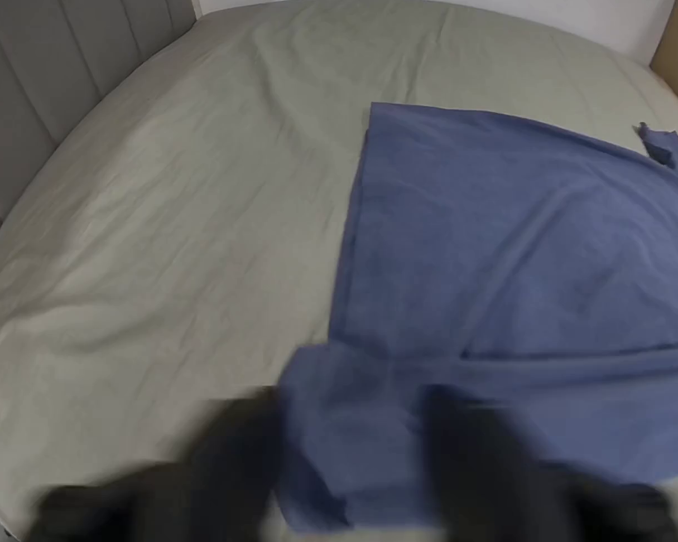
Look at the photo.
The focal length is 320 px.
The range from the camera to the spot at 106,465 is 6.3 in.
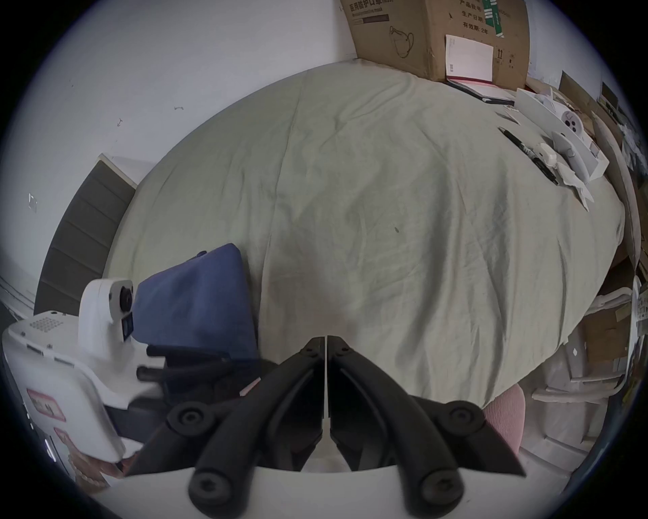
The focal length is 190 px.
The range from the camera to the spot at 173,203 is 13.9 in.
